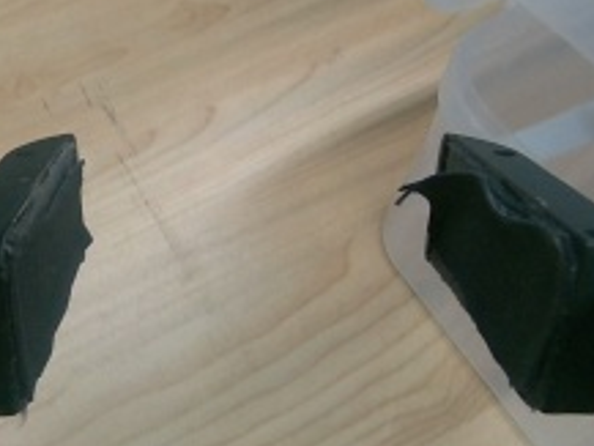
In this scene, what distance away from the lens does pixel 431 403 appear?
24.3 centimetres

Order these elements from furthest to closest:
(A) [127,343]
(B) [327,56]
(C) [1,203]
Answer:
(B) [327,56] > (A) [127,343] > (C) [1,203]

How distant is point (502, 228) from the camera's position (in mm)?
94

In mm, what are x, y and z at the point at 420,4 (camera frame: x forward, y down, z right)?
(358, -130, 72)

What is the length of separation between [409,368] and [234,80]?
16.5 centimetres

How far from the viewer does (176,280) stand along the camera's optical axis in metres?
0.250

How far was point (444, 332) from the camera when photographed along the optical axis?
258 mm

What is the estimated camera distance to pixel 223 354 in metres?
0.238

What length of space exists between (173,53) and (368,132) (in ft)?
0.368

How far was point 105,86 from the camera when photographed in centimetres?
29.6

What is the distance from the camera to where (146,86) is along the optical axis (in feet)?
0.982

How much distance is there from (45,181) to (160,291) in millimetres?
167

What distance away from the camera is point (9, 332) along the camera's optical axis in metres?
0.071

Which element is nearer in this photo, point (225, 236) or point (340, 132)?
point (225, 236)

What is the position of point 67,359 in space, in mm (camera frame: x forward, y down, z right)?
(227, 54, -90)

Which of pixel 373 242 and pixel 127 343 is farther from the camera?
pixel 373 242

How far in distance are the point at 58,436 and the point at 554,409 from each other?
0.183m

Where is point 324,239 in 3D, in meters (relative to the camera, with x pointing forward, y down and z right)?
(0.271, 0.007, 0.011)

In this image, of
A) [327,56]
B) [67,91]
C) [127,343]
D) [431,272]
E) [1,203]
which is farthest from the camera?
[327,56]

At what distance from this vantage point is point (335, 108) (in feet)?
1.015

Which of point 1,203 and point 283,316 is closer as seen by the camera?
point 1,203

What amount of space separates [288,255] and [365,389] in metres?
0.063

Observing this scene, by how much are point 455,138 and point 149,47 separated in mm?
242
